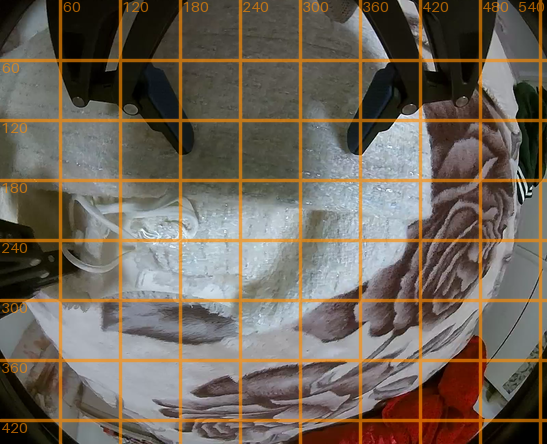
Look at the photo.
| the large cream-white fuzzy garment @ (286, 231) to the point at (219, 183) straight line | 6.1 centimetres |
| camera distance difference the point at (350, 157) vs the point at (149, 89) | 7.0 centimetres |
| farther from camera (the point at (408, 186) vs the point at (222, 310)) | The point at (222, 310) |
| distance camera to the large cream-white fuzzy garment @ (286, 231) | 15.7 centimetres |
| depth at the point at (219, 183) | 12.8 centimetres |
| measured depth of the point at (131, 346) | 16.4 centimetres |
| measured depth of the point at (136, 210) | 12.7 centimetres |
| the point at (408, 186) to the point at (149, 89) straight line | 17.6 centimetres |
